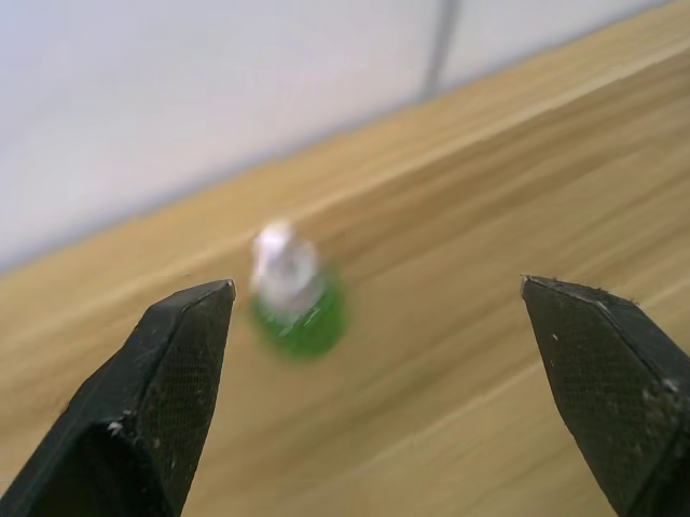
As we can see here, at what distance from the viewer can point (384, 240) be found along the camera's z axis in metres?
0.232

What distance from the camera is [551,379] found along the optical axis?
0.089 meters

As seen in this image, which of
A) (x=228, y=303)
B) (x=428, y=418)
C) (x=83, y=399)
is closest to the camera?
(x=83, y=399)

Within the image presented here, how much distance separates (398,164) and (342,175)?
0.035 m

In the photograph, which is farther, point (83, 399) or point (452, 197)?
point (452, 197)

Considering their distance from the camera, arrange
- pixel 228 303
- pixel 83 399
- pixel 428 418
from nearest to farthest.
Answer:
1. pixel 83 399
2. pixel 228 303
3. pixel 428 418

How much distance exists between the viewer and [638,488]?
0.063 metres

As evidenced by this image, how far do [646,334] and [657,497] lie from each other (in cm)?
2.4

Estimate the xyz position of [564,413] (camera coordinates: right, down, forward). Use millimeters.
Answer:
(43, 31, 84)

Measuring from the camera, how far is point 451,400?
0.598 ft

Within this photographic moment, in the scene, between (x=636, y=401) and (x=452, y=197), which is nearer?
(x=636, y=401)

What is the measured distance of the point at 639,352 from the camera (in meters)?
0.064

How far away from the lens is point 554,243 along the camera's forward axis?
21.9 centimetres

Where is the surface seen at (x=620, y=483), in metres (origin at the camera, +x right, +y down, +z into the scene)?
(0.044, 0.036, 0.067)

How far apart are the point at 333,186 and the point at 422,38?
12.7 cm

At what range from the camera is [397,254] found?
8.87 inches

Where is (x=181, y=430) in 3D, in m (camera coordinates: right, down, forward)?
(-0.027, 0.028, 0.069)

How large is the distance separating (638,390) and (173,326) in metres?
0.073

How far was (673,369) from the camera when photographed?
2.40 inches

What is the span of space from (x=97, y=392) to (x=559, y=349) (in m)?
0.083

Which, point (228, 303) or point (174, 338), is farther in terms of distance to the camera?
point (228, 303)

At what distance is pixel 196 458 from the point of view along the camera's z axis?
2.95 inches

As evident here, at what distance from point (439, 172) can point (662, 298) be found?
130 mm
